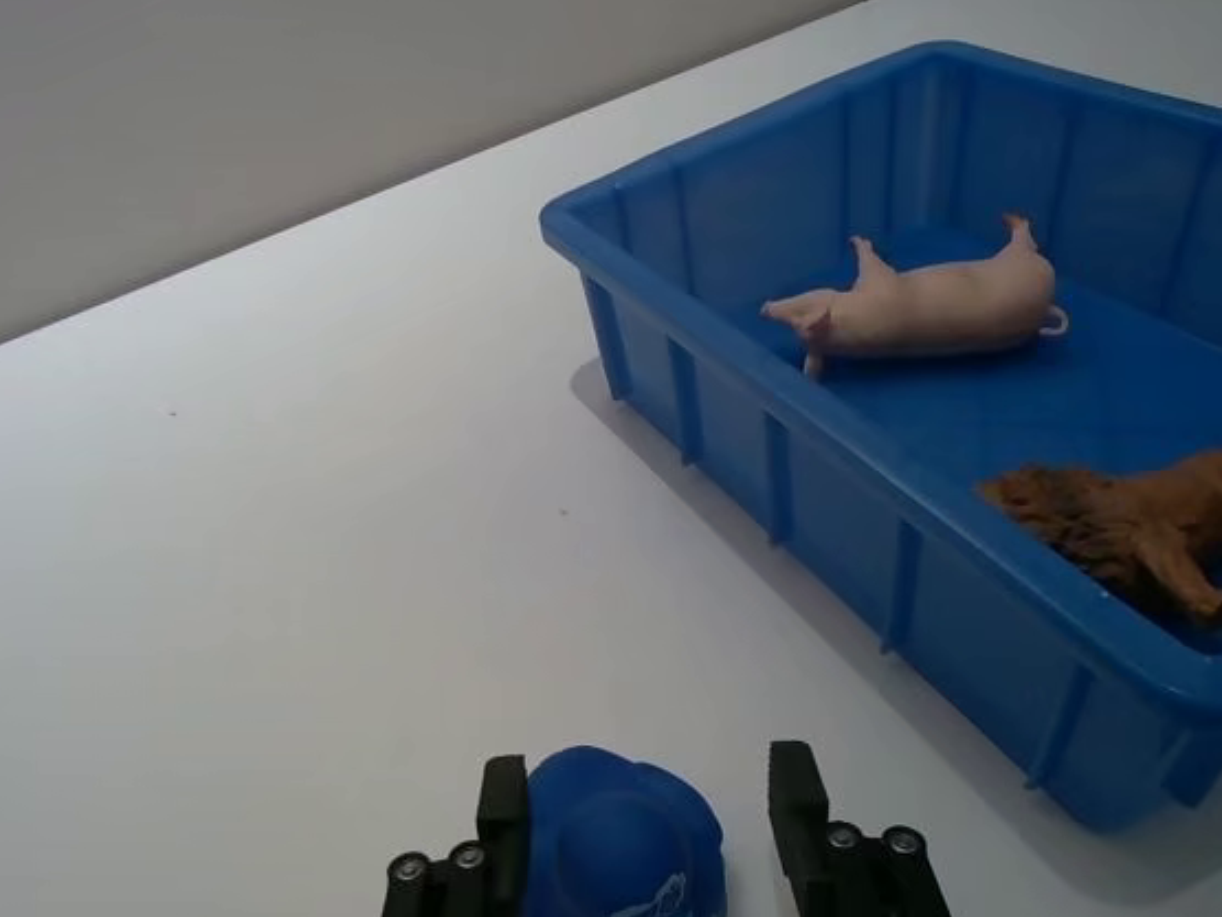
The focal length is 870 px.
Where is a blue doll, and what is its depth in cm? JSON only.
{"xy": [620, 852], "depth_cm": 15.5}
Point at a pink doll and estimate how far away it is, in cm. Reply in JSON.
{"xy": [926, 308], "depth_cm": 27.9}
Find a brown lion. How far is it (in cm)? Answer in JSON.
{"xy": [1137, 517], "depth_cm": 19.7}
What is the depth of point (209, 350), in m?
0.39
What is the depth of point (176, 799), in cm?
23.0
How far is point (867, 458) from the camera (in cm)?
17.5
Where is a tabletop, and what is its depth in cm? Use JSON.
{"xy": [227, 550], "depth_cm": 29.6}
